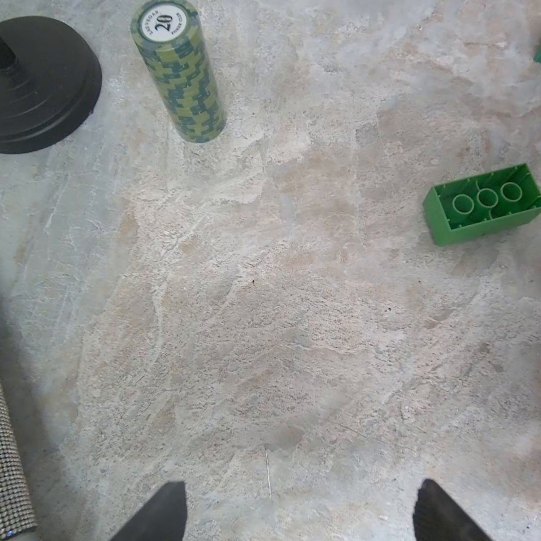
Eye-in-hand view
Q: Is the width of the lime-green brick @ 476,205 larger than 2 cm? Reply YES or NO.
A: YES
Q: Picture the camera frozen in place: which way must the lime-green brick @ 476,205 move to reach the horizontal centre of the image?
A: left
